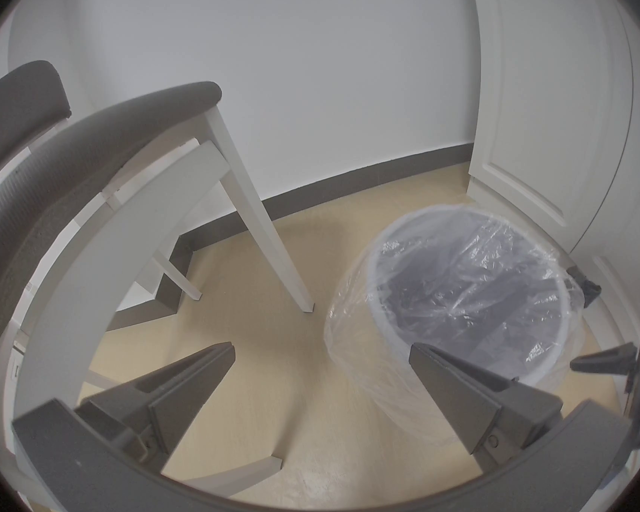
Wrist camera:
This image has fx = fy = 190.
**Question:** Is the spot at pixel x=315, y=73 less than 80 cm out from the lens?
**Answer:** Yep.

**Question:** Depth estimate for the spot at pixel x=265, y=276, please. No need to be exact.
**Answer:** 55 cm from the camera.

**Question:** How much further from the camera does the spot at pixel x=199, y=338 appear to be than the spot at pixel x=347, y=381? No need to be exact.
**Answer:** The spot at pixel x=199, y=338 is 12 cm farther back.

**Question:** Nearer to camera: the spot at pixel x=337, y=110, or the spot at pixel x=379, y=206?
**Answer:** The spot at pixel x=337, y=110, I think.

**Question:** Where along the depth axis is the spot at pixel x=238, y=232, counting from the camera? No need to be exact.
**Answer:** Roughly 71 cm from the viewpoint.

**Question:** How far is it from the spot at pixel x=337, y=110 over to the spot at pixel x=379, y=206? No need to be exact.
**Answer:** Around 34 cm.

